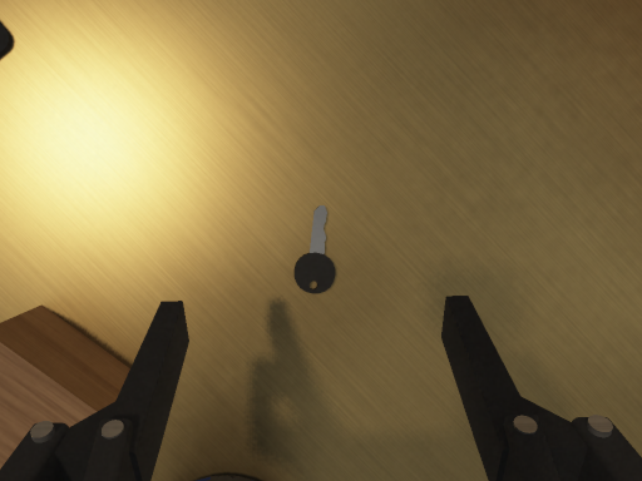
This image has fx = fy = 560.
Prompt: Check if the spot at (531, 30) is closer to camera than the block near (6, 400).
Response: Nope.

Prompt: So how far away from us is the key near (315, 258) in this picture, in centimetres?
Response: 26.1 centimetres.

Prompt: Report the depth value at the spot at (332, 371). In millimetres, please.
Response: 269 millimetres.

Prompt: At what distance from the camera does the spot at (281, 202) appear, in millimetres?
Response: 261 millimetres.

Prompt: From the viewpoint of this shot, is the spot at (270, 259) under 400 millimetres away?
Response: Yep.

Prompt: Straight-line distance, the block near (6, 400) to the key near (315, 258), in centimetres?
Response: 13.7 centimetres.

